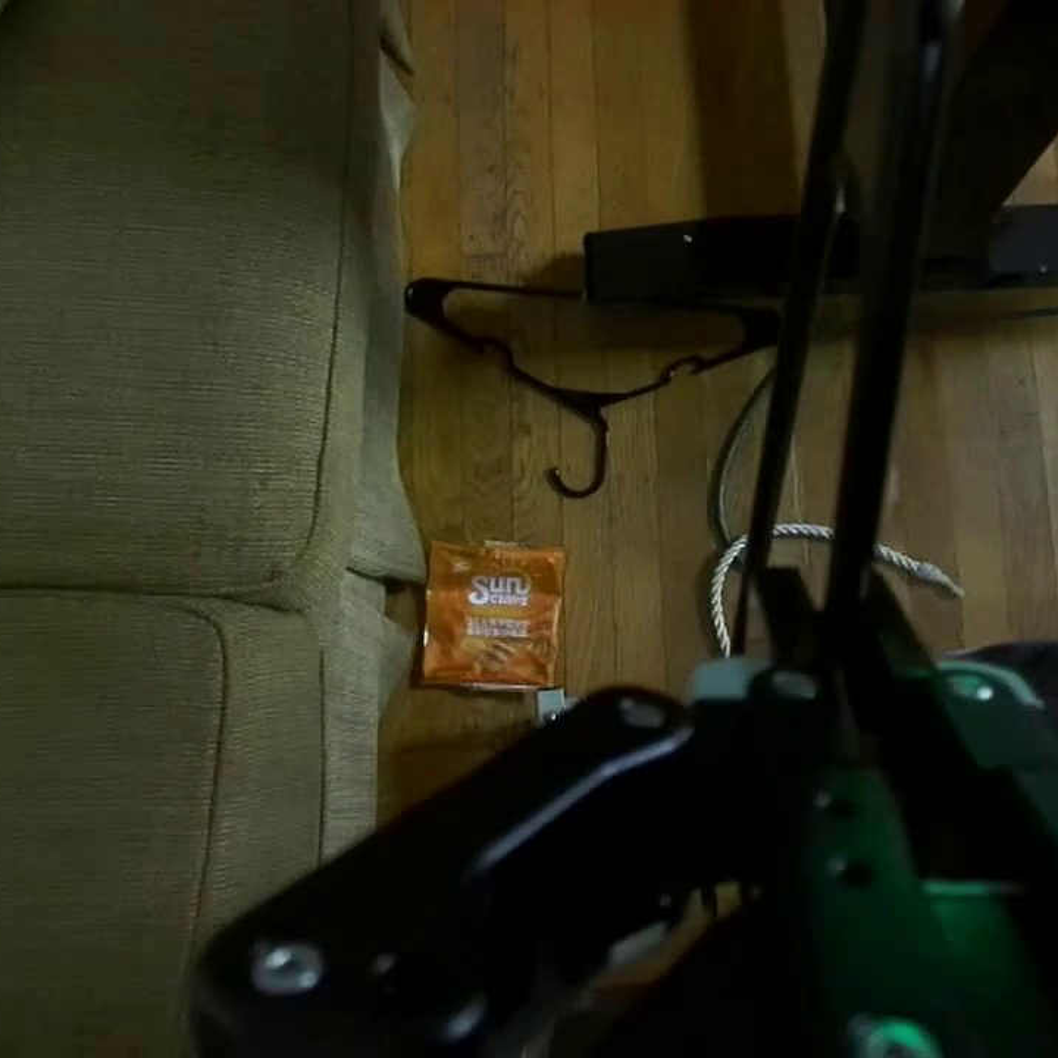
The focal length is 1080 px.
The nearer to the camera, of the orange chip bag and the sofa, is the sofa.
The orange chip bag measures 15 centimeters across.
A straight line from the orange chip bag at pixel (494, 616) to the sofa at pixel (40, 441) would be 55 centimeters long.
